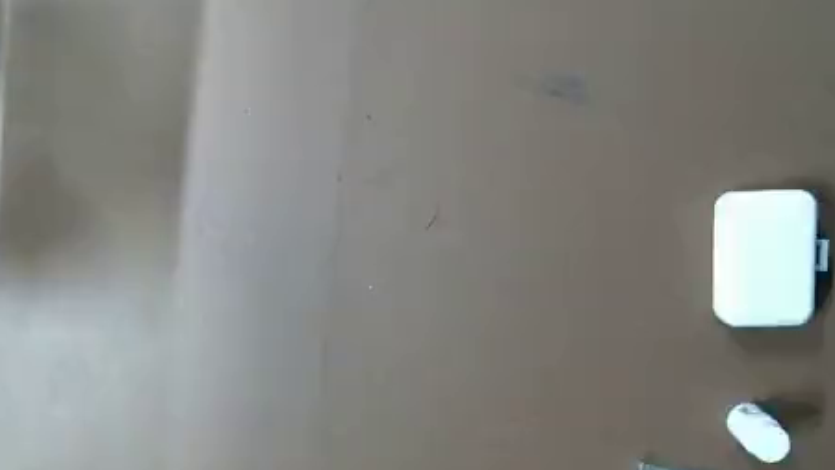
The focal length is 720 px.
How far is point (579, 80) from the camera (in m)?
0.58
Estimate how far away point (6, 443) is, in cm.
64.3
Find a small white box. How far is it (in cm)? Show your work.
Pixel: (767, 231)
Edge pixels: (768, 190), (768, 326)
Span in pixels = 326 − 190 = 136 px
Actual span ≈ 10.7 cm
Distance from the camera = focal length × actual span ÷ span in pixels = 720 × 10.7 ÷ 136 = 56.6 cm
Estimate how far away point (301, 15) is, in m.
0.58
